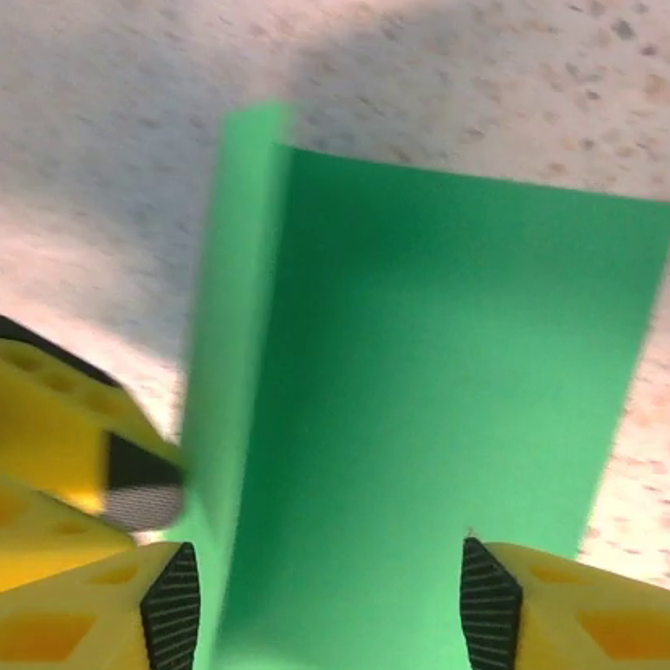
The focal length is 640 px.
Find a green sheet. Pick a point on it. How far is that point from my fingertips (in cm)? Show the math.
Where the fingertips would meet: pixel (330, 573), depth ≈ 9.3 cm
Green sheet: pixel (418, 339), depth ≈ 17.3 cm
Forward = object depth − fingertip depth = 17.3 − 9.3 = 8.0 cm
Right of the fingertips ≈ 2.5 cm
Down from the fingertips ≈ -3.4 cm
Distance = √(forward² + right² + down²) = √(8.0² + 2.5² + (-3.4)²) = 9.0 cm
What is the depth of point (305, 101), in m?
0.191
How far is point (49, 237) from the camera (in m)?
0.273
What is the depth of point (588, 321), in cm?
14.7
